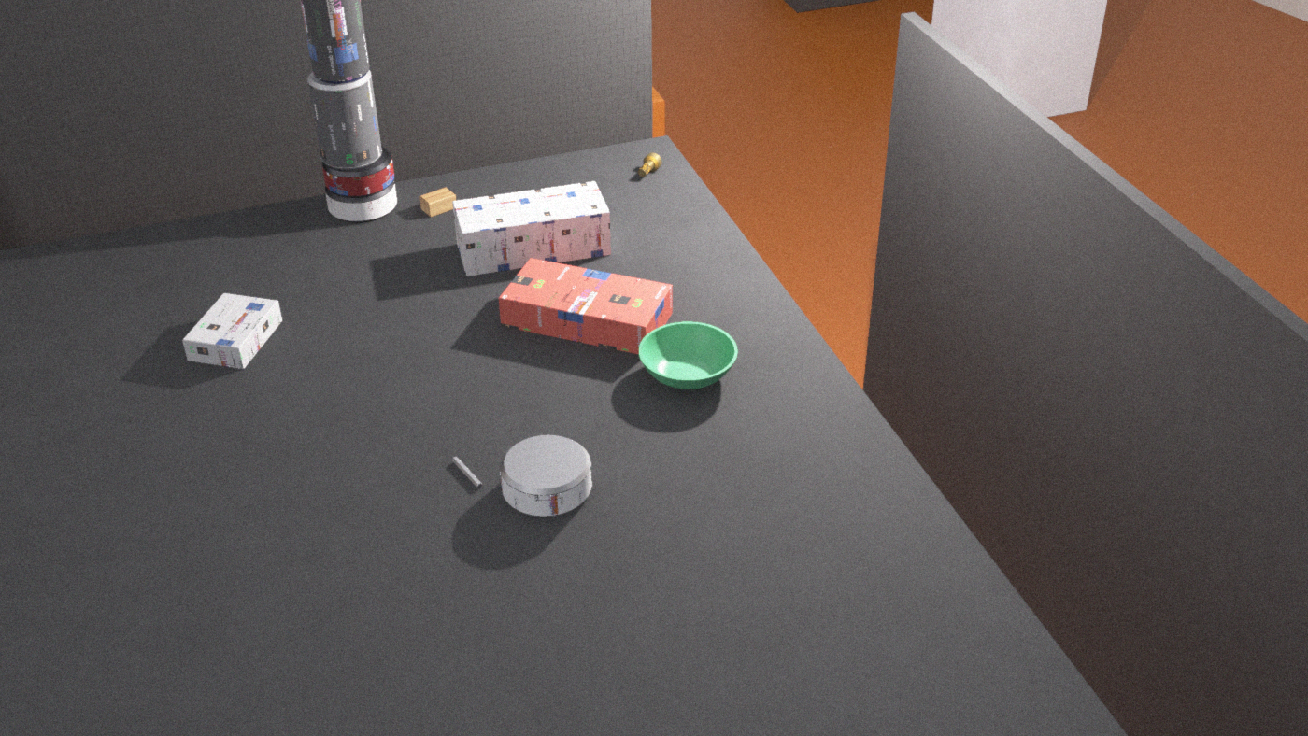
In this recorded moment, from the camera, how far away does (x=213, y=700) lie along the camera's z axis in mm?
1130

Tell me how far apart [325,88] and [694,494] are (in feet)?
2.238

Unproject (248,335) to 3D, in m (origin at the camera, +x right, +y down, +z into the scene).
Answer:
(-0.431, -0.034, 1.488)

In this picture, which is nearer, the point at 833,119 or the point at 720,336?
the point at 720,336

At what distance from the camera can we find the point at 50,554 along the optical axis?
1.267 m

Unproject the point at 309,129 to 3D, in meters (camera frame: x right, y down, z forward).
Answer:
(-0.450, -0.312, 1.827)

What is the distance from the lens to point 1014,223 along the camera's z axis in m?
1.762

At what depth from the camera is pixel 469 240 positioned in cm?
159.9

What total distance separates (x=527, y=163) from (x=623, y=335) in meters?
0.441

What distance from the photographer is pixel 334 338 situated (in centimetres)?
153.1

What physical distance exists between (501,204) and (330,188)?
227 mm

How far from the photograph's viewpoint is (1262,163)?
3081 millimetres

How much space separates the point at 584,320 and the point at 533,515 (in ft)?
0.918

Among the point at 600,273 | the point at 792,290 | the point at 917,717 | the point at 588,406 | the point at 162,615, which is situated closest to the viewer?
the point at 917,717

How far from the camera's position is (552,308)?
59.27 inches

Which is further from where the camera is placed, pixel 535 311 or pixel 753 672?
pixel 535 311

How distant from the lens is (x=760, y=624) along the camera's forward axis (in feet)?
3.907
